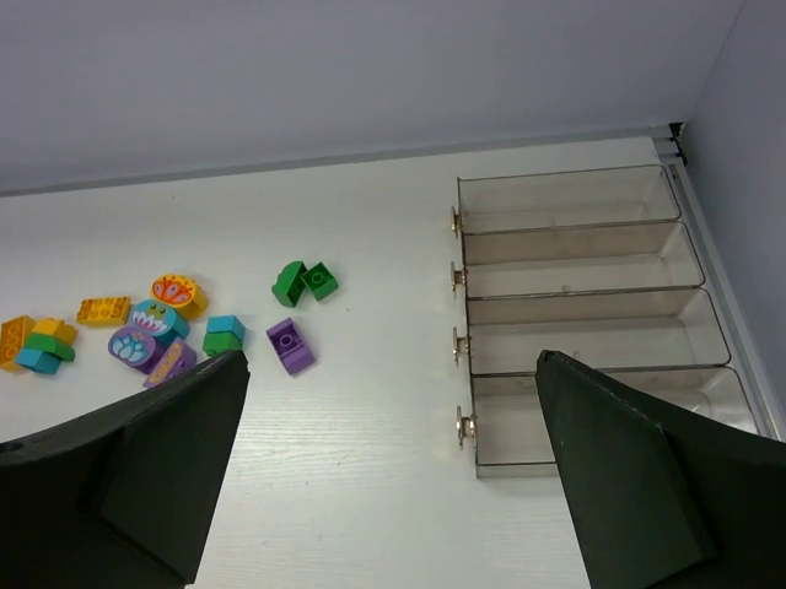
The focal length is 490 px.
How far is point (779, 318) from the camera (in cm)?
46.9
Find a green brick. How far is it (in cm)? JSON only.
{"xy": [42, 342], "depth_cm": 56.0}
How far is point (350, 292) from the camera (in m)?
0.569
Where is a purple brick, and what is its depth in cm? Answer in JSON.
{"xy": [296, 356], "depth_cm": 51.7}
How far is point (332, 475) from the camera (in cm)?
46.7
